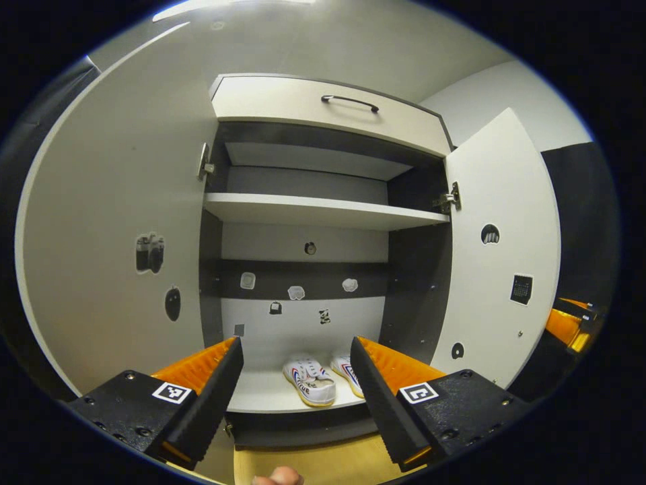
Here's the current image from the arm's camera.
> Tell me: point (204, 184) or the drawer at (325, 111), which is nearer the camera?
point (204, 184)
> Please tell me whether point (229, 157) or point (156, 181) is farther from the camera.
point (229, 157)
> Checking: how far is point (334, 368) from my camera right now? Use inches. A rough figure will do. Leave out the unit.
17
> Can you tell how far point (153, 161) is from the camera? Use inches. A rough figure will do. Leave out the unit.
4
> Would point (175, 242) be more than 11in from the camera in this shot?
No
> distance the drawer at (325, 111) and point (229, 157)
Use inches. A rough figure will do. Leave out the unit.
10
